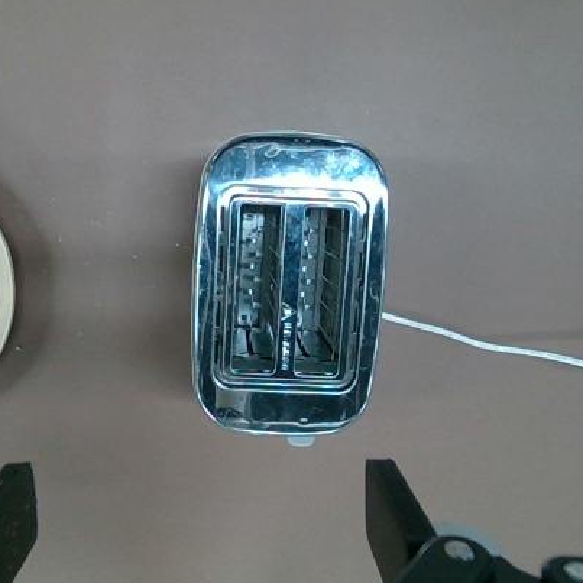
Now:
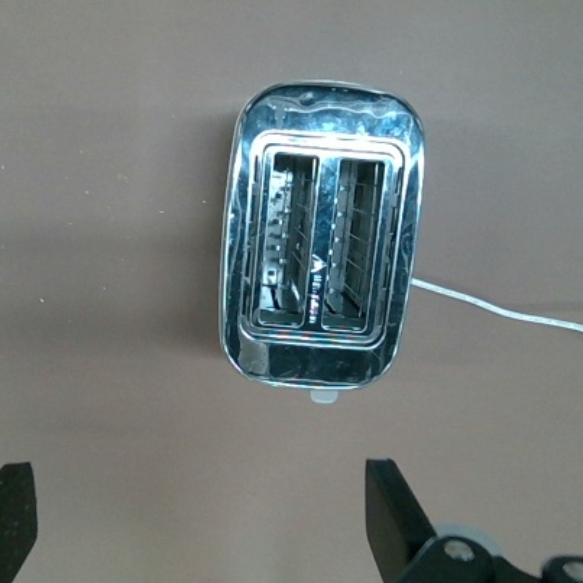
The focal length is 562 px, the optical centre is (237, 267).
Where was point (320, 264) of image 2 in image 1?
[290, 311]
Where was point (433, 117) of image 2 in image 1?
[400, 155]
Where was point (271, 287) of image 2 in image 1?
[246, 329]
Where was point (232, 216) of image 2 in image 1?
[200, 267]
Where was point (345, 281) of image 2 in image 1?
[318, 321]
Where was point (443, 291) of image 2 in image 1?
[417, 325]
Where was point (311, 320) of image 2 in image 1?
[283, 367]
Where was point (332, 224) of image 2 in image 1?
[301, 269]
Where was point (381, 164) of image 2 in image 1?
[346, 210]
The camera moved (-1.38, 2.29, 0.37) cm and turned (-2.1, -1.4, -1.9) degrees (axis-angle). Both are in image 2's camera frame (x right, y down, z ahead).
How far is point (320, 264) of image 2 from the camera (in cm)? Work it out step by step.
Match in image 1: (290, 311)
Lens distortion: small
Corrected for the turn = (290, 311) rotated by (2.1, 1.4, 1.9) degrees = (303, 292)
Shift in y = 292 - 264 = 28 px
Pixels from centre = 292 - 267 = 25 px
Depth = (focal length * move down - pixels from centre * move ahead) / shift = (562 * 2.29 - 25 * 0.37) / 28 = (1286.98 - 9.25) / 28 = 1277.73 / 28 = 45.6 cm
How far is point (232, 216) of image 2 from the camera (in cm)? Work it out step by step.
Match in image 1: (200, 267)
Lens distortion: small
Corrected for the turn = (200, 267) rotated by (2.1, 1.4, 1.9) degrees = (214, 245)
Shift in y = 245 - 216 = 29 px
Pixels from centre = 245 - 267 = -22 px
Depth = (focal length * move down - pixels from centre * move ahead) / shift = (562 * 2.29 - (-22) * 0.37) / 29 = (1286.98 - (-8.14)) / 29 = 1295.12 / 29 = 44.7 cm
